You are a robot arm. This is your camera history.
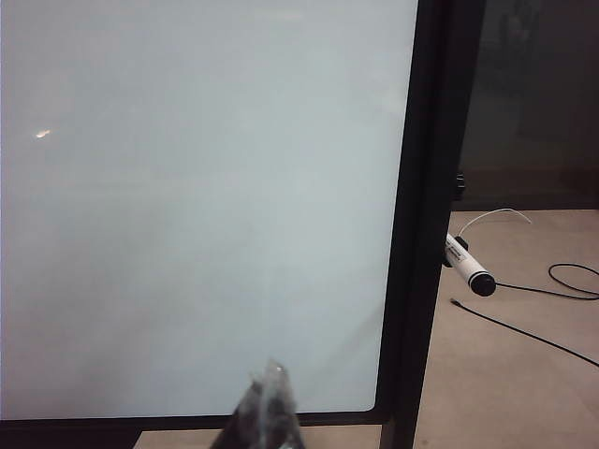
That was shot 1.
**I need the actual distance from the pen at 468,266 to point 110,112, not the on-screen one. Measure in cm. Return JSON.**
{"value_cm": 25.6}

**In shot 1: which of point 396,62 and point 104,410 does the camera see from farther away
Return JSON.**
{"value": "point 104,410"}

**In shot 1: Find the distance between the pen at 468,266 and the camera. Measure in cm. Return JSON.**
{"value_cm": 28.5}

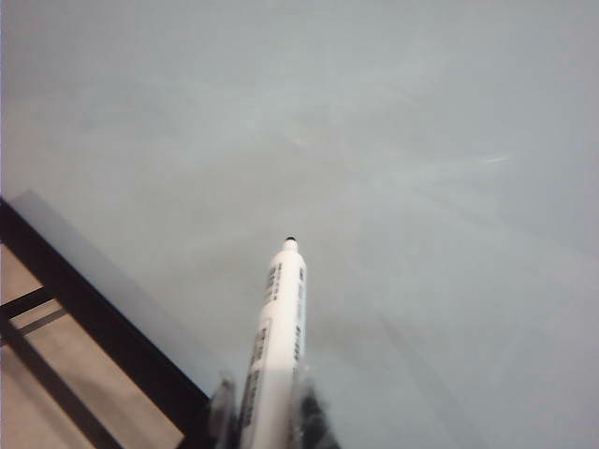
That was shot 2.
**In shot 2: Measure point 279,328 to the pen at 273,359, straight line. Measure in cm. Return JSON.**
{"value_cm": 1.3}

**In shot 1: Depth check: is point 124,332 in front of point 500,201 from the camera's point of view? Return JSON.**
{"value": true}

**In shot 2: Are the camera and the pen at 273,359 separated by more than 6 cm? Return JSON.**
{"value": true}

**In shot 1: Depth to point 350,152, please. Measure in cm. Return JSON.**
{"value_cm": 29.2}

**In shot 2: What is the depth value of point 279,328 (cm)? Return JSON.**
{"value_cm": 12.7}

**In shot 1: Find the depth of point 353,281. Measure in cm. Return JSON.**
{"value_cm": 33.4}

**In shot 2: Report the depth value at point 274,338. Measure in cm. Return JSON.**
{"value_cm": 12.3}

